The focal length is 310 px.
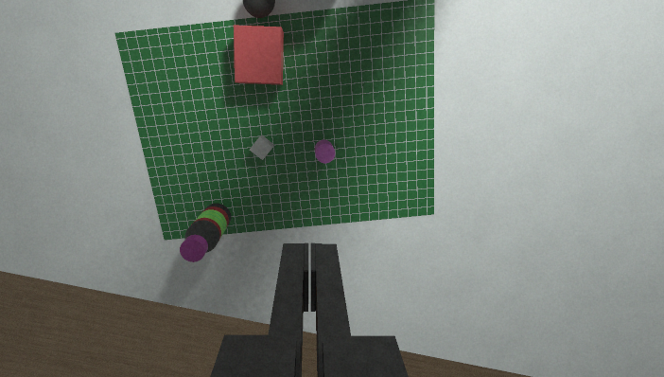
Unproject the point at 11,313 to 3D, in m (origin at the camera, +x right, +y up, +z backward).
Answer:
(-1.535, -0.591, -1.397)

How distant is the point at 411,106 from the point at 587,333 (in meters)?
0.507

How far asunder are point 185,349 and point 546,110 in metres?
1.736

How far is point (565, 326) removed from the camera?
577 mm

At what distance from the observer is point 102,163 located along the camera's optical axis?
1.410 feet

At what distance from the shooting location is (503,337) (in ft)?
1.888

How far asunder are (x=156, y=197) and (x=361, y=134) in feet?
1.049

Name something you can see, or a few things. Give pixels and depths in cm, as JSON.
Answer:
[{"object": "cylinder", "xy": [324, 152], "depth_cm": 41.5}, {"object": "cube", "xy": [261, 147], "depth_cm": 41.9}, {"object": "bottle", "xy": [205, 232], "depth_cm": 38.2}, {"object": "block", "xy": [258, 54], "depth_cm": 37.0}]

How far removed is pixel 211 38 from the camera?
0.393 m

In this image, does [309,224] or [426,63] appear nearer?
[426,63]

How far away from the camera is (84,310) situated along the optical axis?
56.01 inches

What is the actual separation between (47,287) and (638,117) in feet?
6.746

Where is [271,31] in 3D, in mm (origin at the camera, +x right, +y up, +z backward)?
(-74, 191, -364)

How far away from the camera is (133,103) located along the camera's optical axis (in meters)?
0.408

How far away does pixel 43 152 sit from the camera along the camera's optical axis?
0.418 m

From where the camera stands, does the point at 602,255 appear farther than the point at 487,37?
Yes

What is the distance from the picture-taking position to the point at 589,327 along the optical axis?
58.1cm
